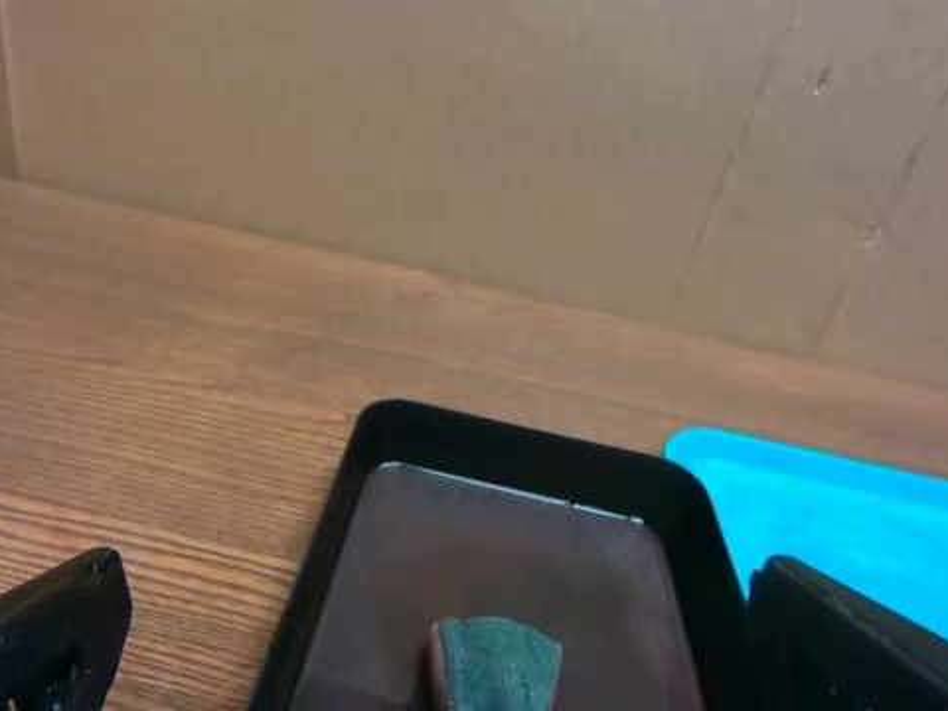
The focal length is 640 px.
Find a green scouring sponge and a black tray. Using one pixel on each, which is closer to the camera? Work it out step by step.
Green scouring sponge: at (492, 658), depth ≈ 24.1 cm
Black tray: at (585, 474), depth ≈ 35.6 cm
Comparison: 24.1 < 35.6
Answer: green scouring sponge
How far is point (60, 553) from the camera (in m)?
0.28
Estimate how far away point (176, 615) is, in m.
0.26
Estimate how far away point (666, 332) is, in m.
0.61
